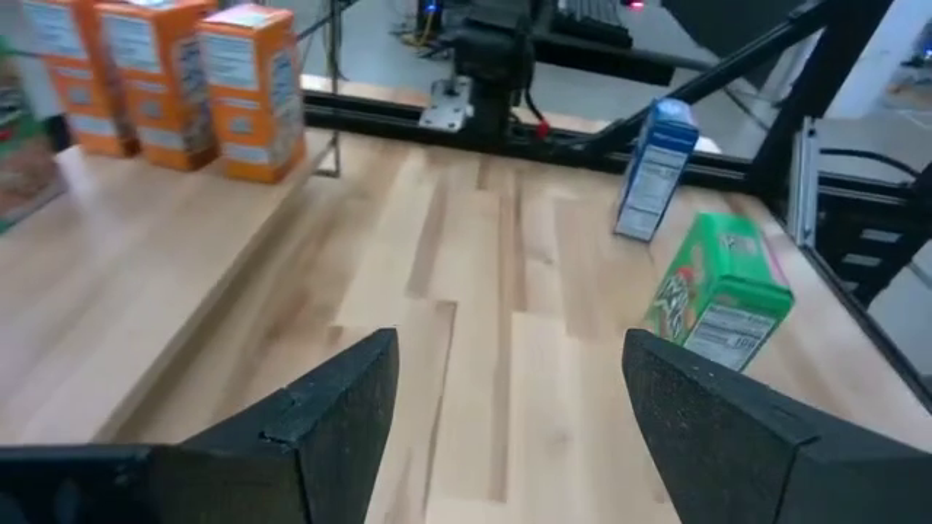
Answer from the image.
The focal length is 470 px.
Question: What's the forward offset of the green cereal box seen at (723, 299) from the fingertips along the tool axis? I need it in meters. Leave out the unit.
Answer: 0.132

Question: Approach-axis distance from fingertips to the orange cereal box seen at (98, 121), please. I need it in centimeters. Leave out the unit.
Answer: 29.7

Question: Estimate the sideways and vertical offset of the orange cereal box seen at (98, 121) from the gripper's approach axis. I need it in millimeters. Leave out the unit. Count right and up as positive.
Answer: -312, +37

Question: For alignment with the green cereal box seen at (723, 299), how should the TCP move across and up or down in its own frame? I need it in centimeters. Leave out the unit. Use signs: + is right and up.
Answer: +12.3, -4.6

